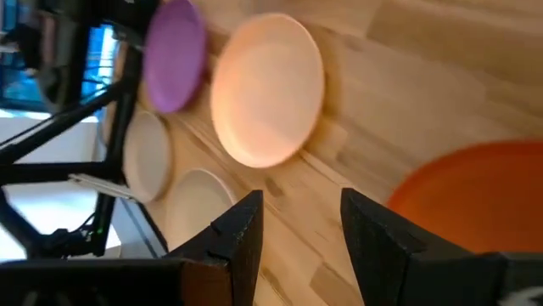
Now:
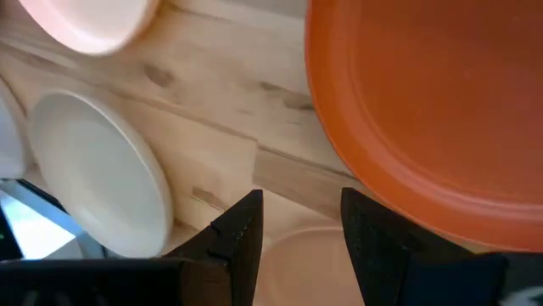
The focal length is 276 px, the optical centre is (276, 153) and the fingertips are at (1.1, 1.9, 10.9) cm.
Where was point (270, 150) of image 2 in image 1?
[330, 266]
